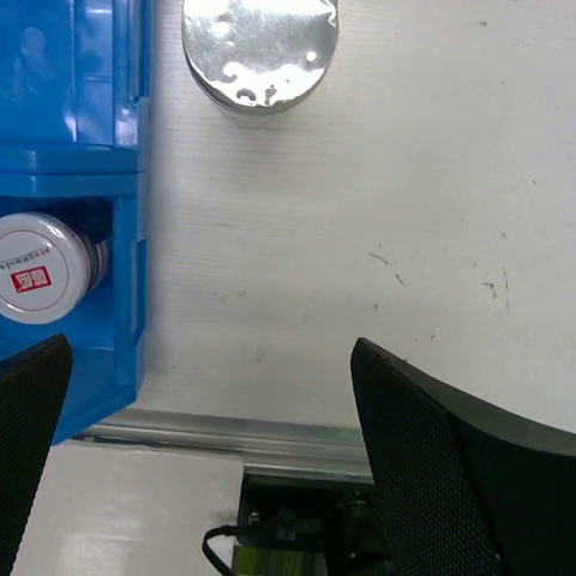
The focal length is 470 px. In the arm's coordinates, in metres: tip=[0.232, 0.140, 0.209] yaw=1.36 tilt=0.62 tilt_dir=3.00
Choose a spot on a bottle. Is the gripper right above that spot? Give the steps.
Bottle: pixel (39, 261)
Where the gripper would land: (234, 245)
Gap right in the picture: about -0.099 m
Gap up in the picture: about 0.005 m, after correcting for the viewing angle (in raw pixels, the point is below the landing spot)
Picture right, in the arm's axes = (cos(yaw), sin(yaw)) = (cos(1.36), sin(1.36)) = (0.209, 0.978)
Picture up, in the arm's axes = (-sin(yaw), cos(yaw)) = (-0.978, 0.209)
Move = gap right * picture right + gap up * picture up = -0.099 * (0.209, 0.978) + 0.005 * (-0.978, 0.209) = (-0.026, -0.096) m
Target = tip + move = (0.232, 0.140) + (-0.026, -0.096) = (0.206, 0.044) m
Distance to move = sqrt((-0.026)^2 + (-0.096)^2) = 0.099 m
Lined up (within 0.02 m)? 0.099 >= 0.02, so no
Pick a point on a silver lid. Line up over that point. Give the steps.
Silver lid: pixel (259, 54)
Where the gripper would land: (234, 245)
Gap right in the picture: about 0.015 m
Gap up in the picture: about 0.094 m
Picture right, in the arm's axes = (cos(yaw), sin(yaw)) = (cos(1.36), sin(1.36)) = (0.209, 0.978)
Picture up, in the arm's axes = (-sin(yaw), cos(yaw)) = (-0.978, 0.209)
Move = gap right * picture right + gap up * picture up = 0.015 * (0.209, 0.978) + 0.094 * (-0.978, 0.209) = (-0.089, 0.034) m
Target = tip + move = (0.232, 0.140) + (-0.089, 0.034) = (0.143, 0.174) m
Distance to move = sqrt((-0.089)^2 + 0.034^2) = 0.095 m
Lined up already (within 0.02 m)? 0.095 >= 0.02, so no
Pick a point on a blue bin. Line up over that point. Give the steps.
Blue bin: pixel (33, 87)
Where the gripper would land: (234, 245)
Gap right in the picture: about -0.134 m
Gap up in the picture: about 0.104 m
Picture right, in the arm's axes = (cos(yaw), sin(yaw)) = (cos(1.36), sin(1.36)) = (0.209, 0.978)
Picture up, in the arm's axes = (-sin(yaw), cos(yaw)) = (-0.978, 0.209)
Move = gap right * picture right + gap up * picture up = -0.134 * (0.209, 0.978) + 0.104 * (-0.978, 0.209) = (-0.130, -0.109) m
Target = tip + move = (0.232, 0.140) + (-0.130, -0.109) = (0.102, 0.031) m
Distance to move = sqrt((-0.130)^2 + (-0.109)^2) = 0.170 m
Lined up already (within 0.02 m)? 0.170 >= 0.02, so no
